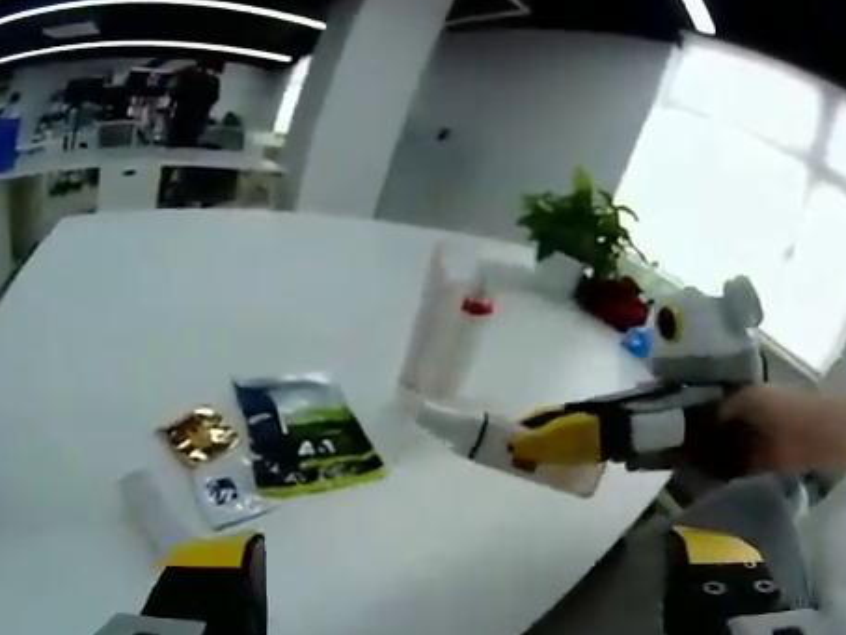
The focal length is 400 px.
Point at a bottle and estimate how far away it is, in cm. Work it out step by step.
Position in the image: (479, 436)
Edge pixels: (499, 471), (516, 423)
Size in pixels = √((516 − 499)² + (471 − 423)²) = 51 px
True size ≈ 2.9 cm
Distance from the camera = focal length × true size / size in pixels = 400 × 2.9 / 51 = 22.7 cm
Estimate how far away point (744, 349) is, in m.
0.202
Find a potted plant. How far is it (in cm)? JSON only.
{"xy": [578, 231], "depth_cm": 102.3}
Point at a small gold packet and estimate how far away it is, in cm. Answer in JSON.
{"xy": [198, 436], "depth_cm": 29.1}
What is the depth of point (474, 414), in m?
0.226
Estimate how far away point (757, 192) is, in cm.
160.3
